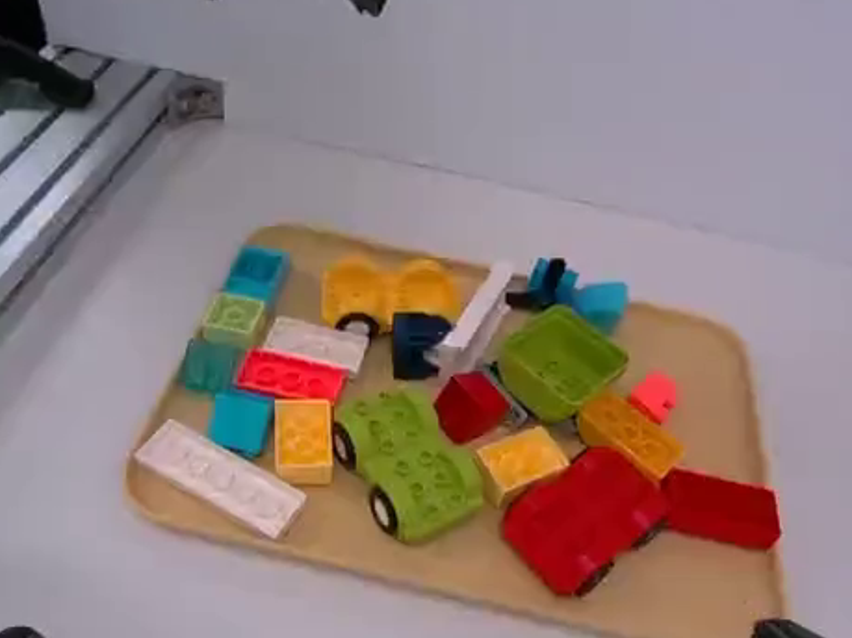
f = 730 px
**The white block at (251, 496) is fixed in place; which horizontal direction should the green car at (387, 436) be shifted to reach it?**
left

**Is the studded yellow block at (301, 418) narrower than 0.061m or not? (yes/no)**
yes

**width of the white block at (251, 496) more than 0.016m? (yes/no)**
yes

